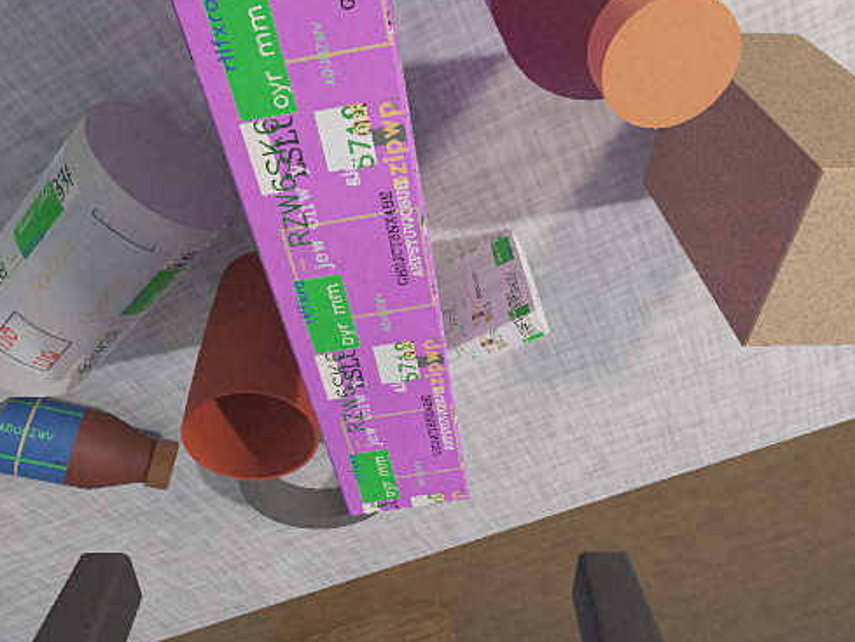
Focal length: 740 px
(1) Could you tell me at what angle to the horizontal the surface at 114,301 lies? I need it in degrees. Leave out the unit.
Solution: 25
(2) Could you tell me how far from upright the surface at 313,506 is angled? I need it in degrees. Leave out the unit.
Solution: 0
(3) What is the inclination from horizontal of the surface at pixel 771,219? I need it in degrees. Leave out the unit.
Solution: 90
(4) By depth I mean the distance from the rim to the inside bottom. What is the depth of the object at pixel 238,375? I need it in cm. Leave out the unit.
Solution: 10.1
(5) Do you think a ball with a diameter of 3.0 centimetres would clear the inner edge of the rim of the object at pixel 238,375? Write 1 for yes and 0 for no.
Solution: 1
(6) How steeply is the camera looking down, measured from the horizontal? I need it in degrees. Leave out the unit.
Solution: 49
